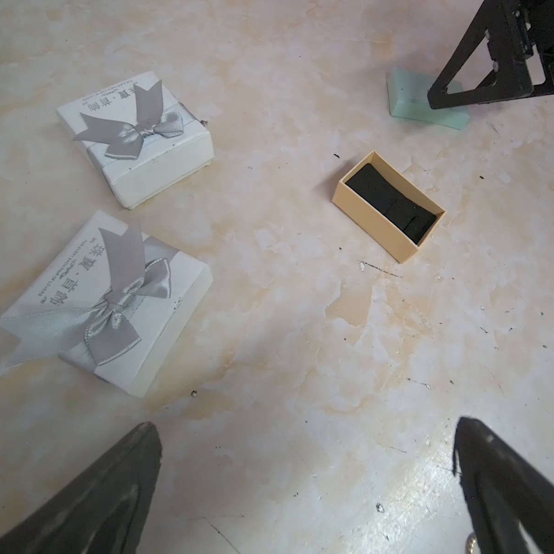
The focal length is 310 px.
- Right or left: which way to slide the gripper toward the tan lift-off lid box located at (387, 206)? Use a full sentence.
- With the gripper as reference, the tan lift-off lid box located at (387, 206) sits to the right.
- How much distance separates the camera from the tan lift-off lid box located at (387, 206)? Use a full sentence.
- From where the picture was taken, the tan lift-off lid box located at (387, 206) is about 10.0in away.
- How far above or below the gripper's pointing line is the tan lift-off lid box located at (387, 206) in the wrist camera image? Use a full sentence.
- Looking through the wrist camera, the vertical separation between the gripper's forward line and the tan lift-off lid box located at (387, 206) is 0.5in up.
